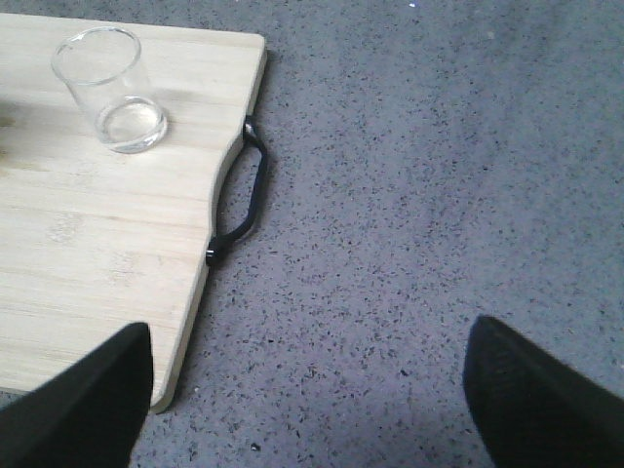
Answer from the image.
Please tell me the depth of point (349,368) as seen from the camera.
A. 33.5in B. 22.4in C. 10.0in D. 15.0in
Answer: C.
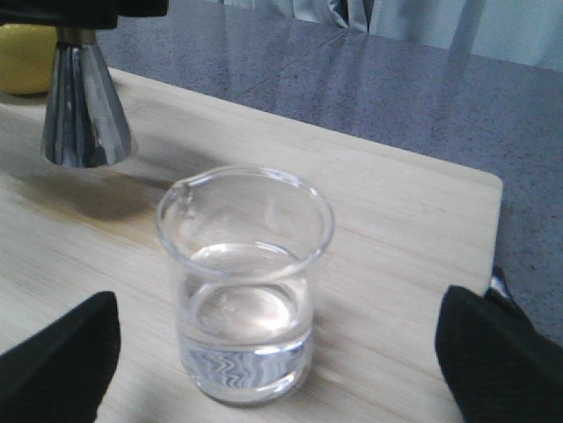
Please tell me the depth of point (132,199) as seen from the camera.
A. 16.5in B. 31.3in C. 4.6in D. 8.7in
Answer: D.
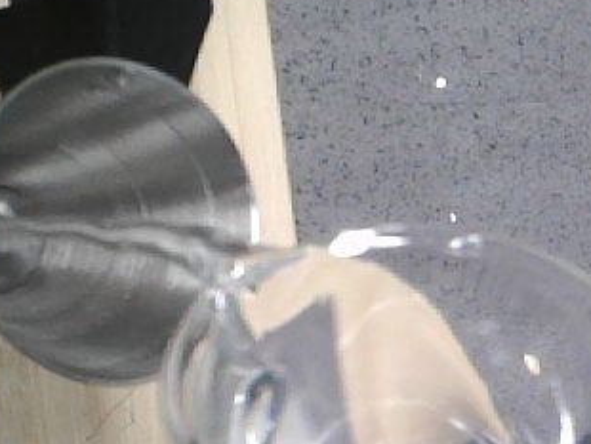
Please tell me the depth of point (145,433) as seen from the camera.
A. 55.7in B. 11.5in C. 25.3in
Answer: B.
